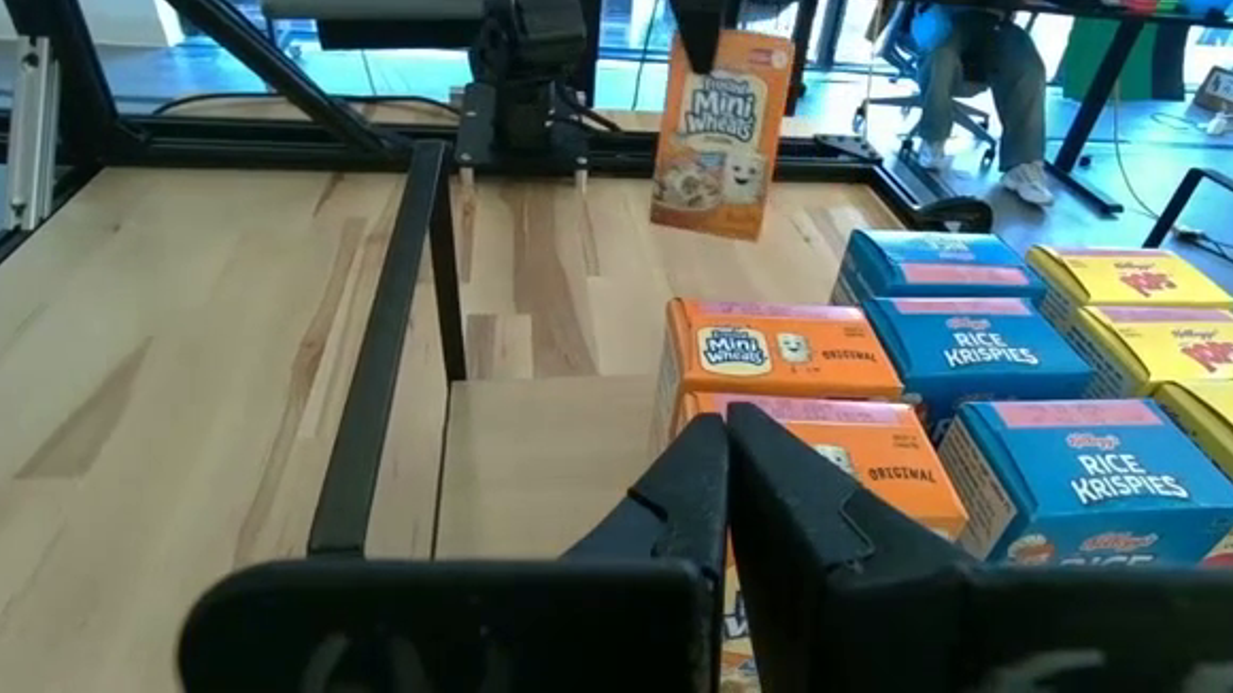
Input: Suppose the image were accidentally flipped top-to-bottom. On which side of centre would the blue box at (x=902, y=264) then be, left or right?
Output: right
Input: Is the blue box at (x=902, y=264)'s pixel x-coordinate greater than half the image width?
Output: yes
